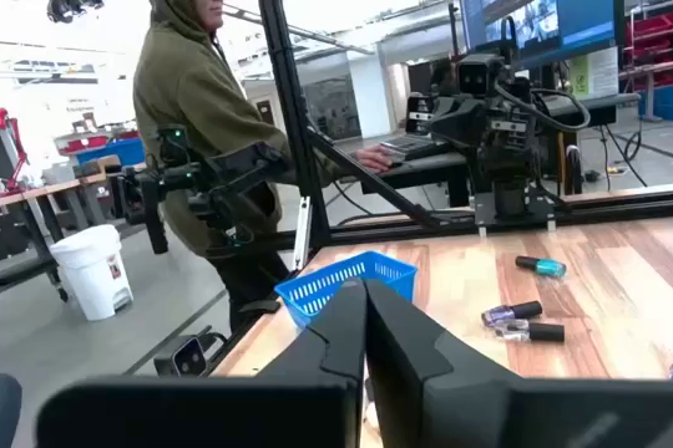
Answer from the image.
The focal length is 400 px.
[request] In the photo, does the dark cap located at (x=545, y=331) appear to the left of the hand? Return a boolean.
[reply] False
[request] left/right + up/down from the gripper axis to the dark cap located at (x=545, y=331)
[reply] Move the gripper 20.6 centimetres right and 18.1 centimetres down.
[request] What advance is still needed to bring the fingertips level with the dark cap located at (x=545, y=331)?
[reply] It's 23.9 centimetres.
